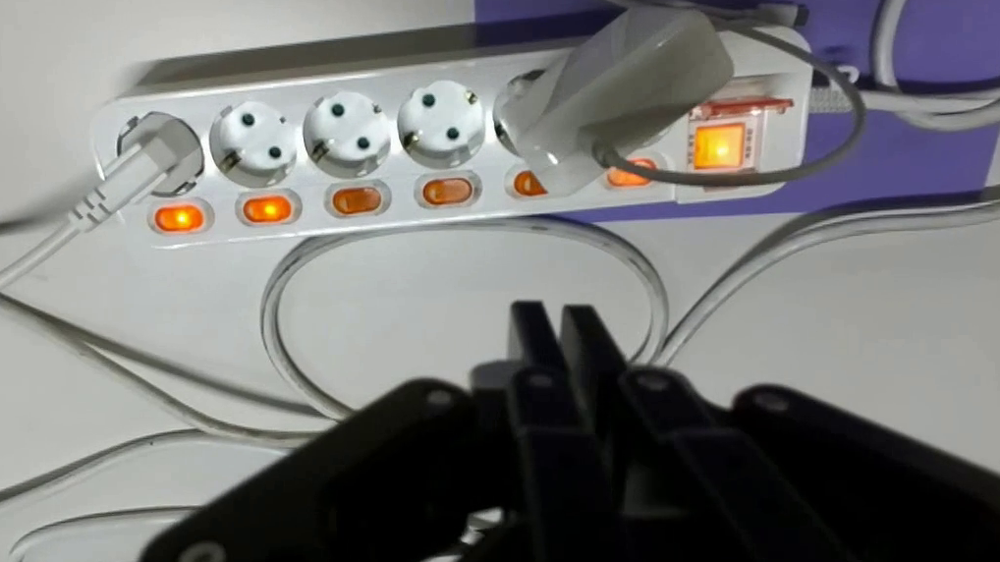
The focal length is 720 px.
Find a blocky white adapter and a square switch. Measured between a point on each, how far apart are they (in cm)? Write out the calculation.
Blocky white adapter: pixel (649, 77), depth: about 23.1 cm
Square switch: pixel (718, 145), depth: about 32.1 cm
Difference in the image plane: about 5.9 cm
Depth difference = 32.1 - 23.1 = 9.0 cm
Total distance = sqrt(difference in the image plane^2 + depth difference^2) = sqrt(5.9^2 + 9.0^2) = 10.8 cm
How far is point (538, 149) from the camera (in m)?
0.243
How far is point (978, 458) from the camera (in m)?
0.443
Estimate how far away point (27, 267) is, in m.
0.314
